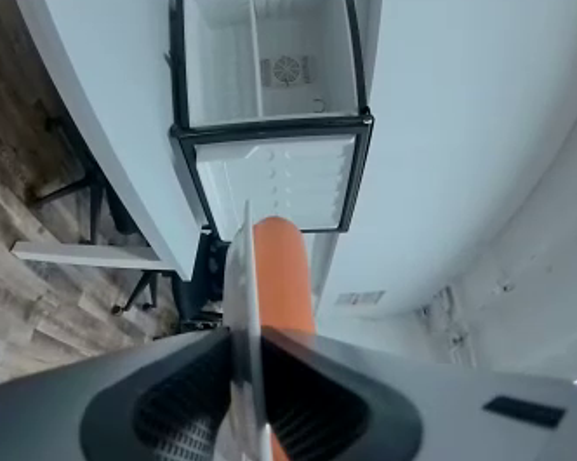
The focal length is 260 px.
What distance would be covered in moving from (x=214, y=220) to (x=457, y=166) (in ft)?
5.47

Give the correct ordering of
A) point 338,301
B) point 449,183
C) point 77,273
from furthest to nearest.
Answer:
point 338,301 → point 449,183 → point 77,273

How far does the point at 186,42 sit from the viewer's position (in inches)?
20.50

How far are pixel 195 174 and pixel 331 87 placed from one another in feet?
1.60

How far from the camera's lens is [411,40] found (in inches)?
38.96

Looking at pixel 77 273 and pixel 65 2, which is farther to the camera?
pixel 77 273

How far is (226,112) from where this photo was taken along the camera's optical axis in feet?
2.48

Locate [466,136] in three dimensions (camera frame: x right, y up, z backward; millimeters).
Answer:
(1104, 533, -1434)

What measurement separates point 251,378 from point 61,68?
1.351ft

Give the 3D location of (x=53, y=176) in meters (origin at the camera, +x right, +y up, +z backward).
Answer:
(-1.027, 0.215, -0.858)

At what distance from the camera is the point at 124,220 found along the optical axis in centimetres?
78.4

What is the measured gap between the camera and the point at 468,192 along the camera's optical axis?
1.83 metres

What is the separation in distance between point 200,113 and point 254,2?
37.2cm

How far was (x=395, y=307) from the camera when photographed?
362.1 cm

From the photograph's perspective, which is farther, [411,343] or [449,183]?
[411,343]

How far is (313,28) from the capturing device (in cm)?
71.3

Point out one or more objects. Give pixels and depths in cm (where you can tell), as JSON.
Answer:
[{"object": "carrot", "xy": [284, 273], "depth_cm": 14.9}, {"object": "plate", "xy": [240, 291]}]

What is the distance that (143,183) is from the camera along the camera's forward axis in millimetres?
444
